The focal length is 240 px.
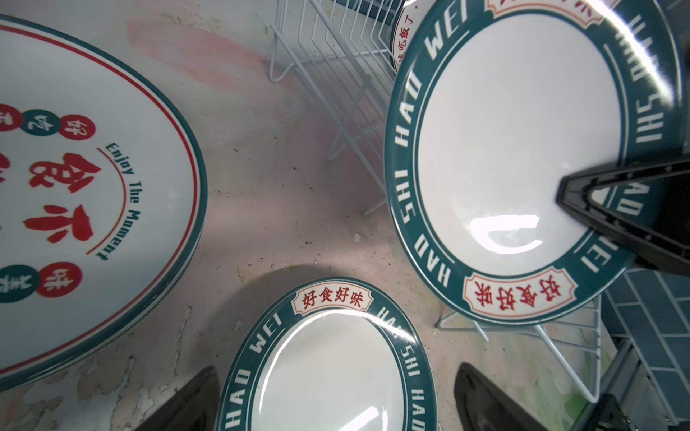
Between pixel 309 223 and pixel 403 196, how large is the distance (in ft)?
0.475

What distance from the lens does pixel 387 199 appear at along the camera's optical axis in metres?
0.121

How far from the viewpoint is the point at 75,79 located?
0.161 metres

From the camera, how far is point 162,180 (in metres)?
0.169

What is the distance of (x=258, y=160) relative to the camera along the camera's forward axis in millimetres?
251

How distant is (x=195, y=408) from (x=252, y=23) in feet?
1.293

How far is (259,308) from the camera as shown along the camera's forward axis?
20.5 centimetres

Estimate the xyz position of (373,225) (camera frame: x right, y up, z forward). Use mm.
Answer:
(46, 11, 294)

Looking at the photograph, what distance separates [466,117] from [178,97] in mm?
254

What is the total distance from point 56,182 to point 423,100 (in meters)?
0.217

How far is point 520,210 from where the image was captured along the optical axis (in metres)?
0.147

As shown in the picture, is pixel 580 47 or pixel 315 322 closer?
pixel 580 47

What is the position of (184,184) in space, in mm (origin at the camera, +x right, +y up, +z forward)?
(-105, 33, 168)

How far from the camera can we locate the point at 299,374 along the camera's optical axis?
0.201m

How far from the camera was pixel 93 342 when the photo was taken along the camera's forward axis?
0.119 meters

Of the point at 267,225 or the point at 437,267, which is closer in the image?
the point at 437,267

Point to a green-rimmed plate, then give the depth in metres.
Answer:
[515, 157], 0.141 metres

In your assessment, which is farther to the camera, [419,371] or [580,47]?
[419,371]
